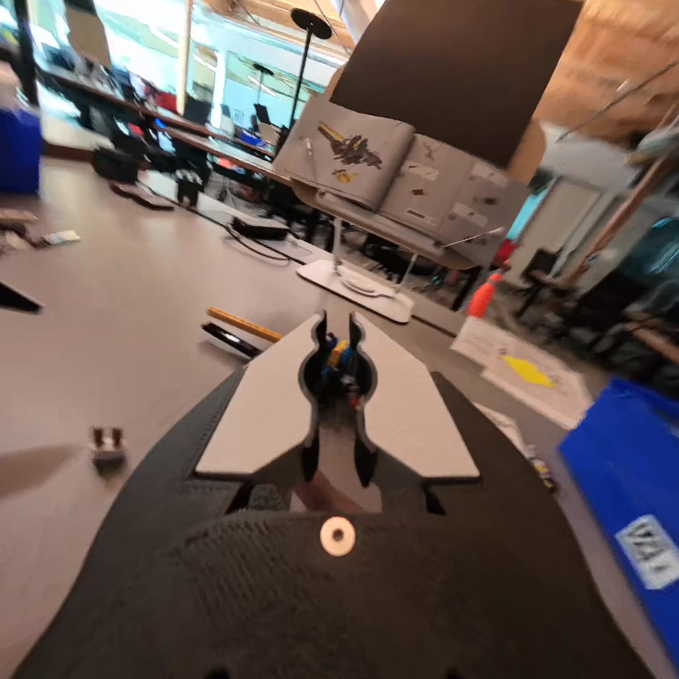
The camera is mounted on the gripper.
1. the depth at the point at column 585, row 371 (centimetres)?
Maybe 317.8 cm.
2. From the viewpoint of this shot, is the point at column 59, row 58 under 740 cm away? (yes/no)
yes
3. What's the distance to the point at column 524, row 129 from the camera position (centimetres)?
About 40.4 cm from the camera.
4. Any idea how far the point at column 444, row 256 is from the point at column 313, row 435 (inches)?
Just about 16.4 in.
